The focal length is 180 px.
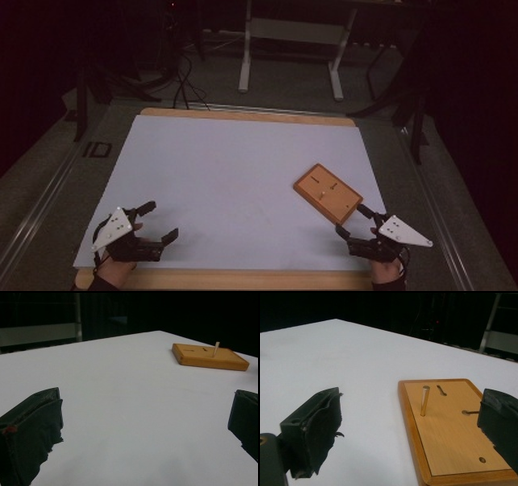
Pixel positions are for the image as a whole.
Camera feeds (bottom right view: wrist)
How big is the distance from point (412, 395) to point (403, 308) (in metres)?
1.65

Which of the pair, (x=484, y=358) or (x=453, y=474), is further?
(x=484, y=358)

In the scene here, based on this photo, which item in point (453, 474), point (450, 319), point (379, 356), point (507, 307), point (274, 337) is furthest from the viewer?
point (450, 319)

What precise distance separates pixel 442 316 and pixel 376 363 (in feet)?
5.89

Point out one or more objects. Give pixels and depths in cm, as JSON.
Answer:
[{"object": "board", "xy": [451, 434], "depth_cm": 18.9}, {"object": "peg", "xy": [425, 401], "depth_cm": 20.2}]

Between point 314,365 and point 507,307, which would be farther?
point 507,307

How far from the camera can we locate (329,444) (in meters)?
0.08

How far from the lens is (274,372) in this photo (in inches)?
13.37

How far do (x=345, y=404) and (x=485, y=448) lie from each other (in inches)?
7.50

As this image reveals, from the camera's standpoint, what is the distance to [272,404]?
0.26 meters

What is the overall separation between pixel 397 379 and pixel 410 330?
155.1 cm

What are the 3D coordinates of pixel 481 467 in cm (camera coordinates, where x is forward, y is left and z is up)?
(15.7, -8.4, -7.1)

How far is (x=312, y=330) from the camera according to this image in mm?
585

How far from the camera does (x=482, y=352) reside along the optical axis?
5.460 feet

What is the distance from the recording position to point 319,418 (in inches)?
2.88

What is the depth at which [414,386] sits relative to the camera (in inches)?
10.58

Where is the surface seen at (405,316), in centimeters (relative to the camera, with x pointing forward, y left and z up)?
(170.8, -16.3, 72.2)

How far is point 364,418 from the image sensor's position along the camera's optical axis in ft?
0.79
